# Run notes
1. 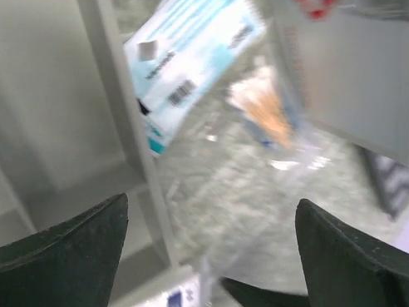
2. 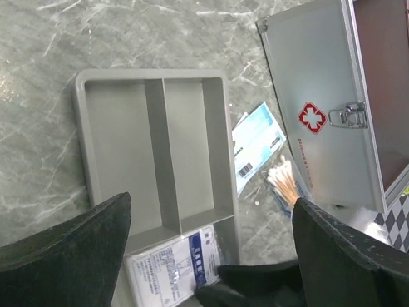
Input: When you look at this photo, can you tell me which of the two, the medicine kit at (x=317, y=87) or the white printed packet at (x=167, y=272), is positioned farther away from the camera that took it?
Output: the medicine kit
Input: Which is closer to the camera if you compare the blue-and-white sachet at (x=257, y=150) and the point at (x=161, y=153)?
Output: the point at (x=161, y=153)
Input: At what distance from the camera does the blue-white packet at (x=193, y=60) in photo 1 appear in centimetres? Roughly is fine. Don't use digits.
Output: twenty-two centimetres
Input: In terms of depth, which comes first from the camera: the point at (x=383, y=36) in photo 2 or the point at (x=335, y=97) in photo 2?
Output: the point at (x=335, y=97) in photo 2
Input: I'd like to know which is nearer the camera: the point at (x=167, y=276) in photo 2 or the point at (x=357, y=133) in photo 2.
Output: the point at (x=167, y=276) in photo 2
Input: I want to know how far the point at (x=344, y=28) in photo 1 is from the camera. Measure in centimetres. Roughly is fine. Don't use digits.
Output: twenty centimetres
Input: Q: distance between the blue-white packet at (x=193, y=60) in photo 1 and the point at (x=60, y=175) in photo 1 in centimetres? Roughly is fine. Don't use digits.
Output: eleven centimetres
